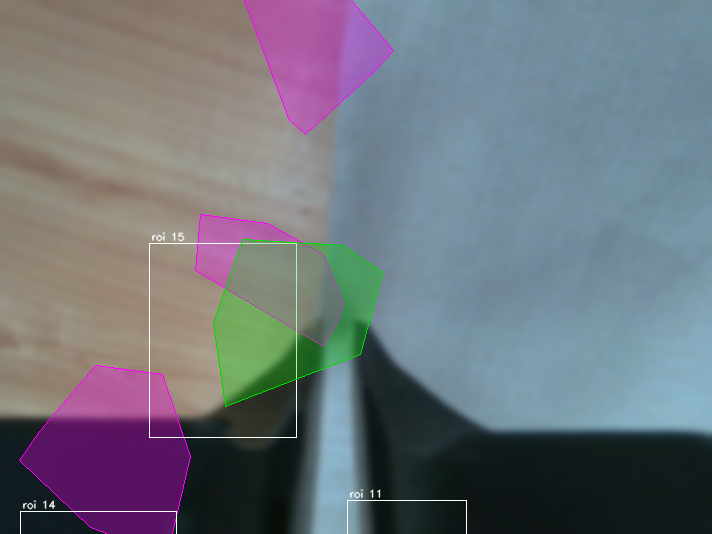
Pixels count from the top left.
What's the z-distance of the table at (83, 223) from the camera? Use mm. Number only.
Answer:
168
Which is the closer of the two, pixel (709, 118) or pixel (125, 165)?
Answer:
pixel (709, 118)
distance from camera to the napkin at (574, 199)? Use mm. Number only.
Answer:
145
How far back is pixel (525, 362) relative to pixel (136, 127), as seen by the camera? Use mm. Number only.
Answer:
24
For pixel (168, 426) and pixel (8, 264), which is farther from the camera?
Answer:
pixel (8, 264)
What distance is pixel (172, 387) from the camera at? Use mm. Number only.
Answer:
203
